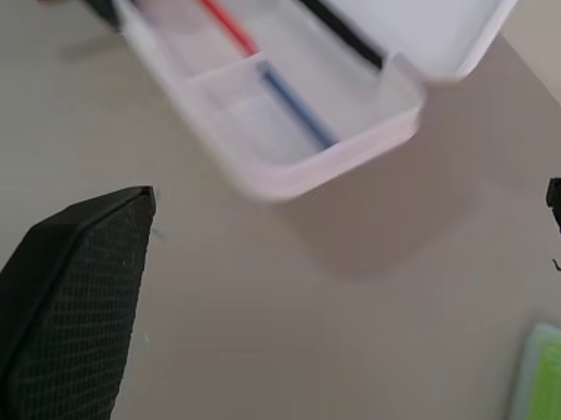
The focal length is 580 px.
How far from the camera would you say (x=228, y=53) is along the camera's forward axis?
28.9cm

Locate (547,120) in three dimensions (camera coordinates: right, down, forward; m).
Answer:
(0.153, -0.051, 0.323)

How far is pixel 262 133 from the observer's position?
264 mm

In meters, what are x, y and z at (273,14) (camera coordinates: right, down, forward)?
(-0.004, -0.104, 0.301)

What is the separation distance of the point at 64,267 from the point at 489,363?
223 millimetres

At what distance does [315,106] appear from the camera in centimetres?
27.0

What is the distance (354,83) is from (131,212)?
20.1cm

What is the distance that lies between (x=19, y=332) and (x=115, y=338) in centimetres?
2.4

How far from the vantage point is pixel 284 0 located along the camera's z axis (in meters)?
0.306

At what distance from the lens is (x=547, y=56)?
1.157ft

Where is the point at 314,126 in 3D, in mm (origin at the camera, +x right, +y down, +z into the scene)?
(16, -39, 266)

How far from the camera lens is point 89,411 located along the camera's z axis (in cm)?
7.5

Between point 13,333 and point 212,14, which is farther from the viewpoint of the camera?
point 212,14

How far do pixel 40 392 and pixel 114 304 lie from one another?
22 millimetres

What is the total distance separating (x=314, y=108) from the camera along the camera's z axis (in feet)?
0.885

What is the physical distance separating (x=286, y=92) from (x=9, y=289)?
0.221 metres

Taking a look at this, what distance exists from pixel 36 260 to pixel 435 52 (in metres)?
0.211

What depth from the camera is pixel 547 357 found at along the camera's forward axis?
0.806 ft

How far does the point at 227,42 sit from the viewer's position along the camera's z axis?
292mm
